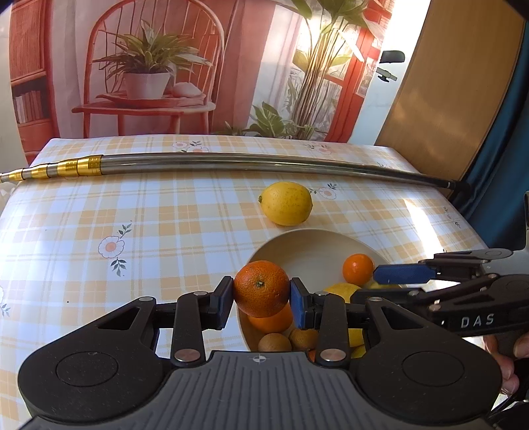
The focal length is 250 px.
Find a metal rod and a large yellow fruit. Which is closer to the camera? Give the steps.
Metal rod: at (157, 161), depth: about 32.6 cm
Large yellow fruit: at (285, 202), depth: about 28.1 cm
Compare the depths: 28.1 < 32.6
Closer to the camera: large yellow fruit
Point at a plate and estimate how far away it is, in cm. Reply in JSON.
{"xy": [309, 254], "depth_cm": 27.7}
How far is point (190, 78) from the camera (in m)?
0.61
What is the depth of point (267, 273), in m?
0.14
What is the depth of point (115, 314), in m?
0.08
